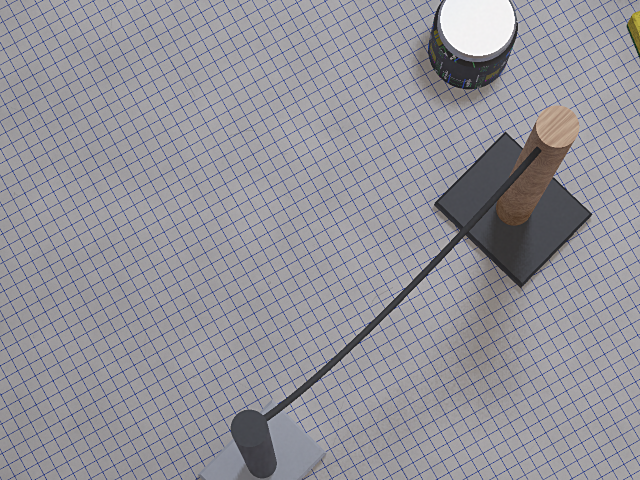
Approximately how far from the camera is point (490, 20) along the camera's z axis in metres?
1.71

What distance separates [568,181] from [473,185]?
0.08 meters

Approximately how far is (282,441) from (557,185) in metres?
0.31

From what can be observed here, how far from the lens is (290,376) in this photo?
5.783 feet

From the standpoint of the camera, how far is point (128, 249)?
177.9 centimetres

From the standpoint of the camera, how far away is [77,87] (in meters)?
1.80

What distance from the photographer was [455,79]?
1774mm

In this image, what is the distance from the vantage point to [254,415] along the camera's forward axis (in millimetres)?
1360

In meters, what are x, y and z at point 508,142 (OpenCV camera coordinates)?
(0.158, -0.082, 1.781)

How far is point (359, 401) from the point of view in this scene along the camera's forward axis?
5.773 ft

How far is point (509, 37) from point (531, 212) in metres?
0.14

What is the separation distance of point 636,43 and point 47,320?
0.55 metres

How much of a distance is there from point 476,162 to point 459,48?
0.386ft

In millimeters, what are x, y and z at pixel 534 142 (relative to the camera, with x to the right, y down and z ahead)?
(150, -68, 1483)

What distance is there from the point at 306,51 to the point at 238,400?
303 millimetres

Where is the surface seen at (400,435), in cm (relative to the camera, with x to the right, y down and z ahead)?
(6.7, 16.2, 175.5)

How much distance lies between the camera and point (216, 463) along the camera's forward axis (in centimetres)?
173.6

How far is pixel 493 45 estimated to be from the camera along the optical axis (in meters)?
1.70
